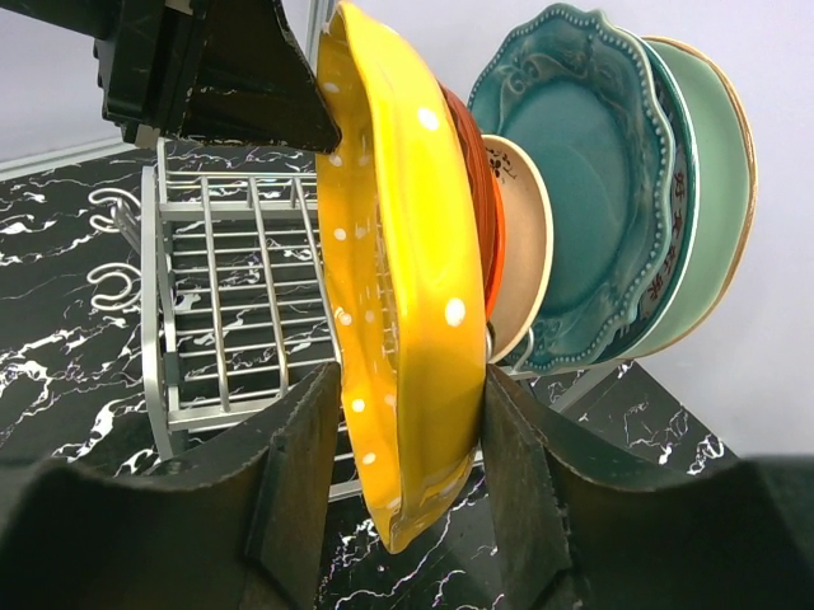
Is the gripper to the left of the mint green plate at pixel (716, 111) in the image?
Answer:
yes
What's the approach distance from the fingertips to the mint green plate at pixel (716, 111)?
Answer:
~13.7 cm
